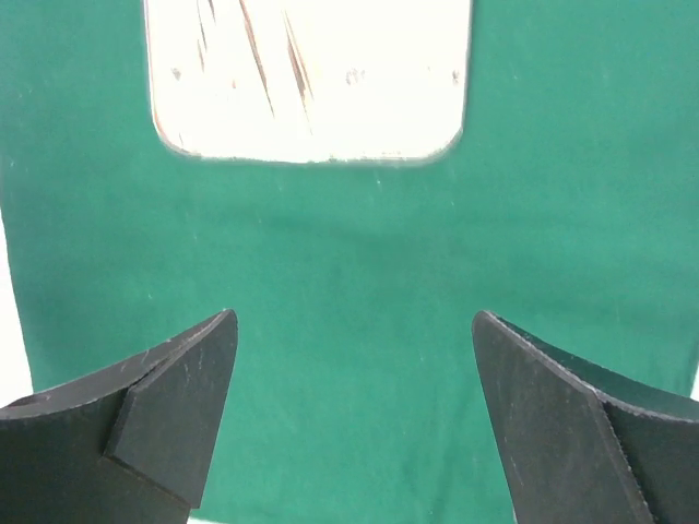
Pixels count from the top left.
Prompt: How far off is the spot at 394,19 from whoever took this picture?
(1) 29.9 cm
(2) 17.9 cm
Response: (1)

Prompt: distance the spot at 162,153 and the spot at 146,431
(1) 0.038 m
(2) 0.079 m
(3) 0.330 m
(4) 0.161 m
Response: (3)

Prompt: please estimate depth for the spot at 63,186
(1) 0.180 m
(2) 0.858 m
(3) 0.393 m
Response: (3)

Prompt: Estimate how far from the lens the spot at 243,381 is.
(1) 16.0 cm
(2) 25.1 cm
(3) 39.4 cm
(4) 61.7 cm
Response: (3)

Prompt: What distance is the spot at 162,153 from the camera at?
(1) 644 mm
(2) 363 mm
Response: (2)

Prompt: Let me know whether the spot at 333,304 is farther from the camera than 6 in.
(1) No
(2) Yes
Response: (2)

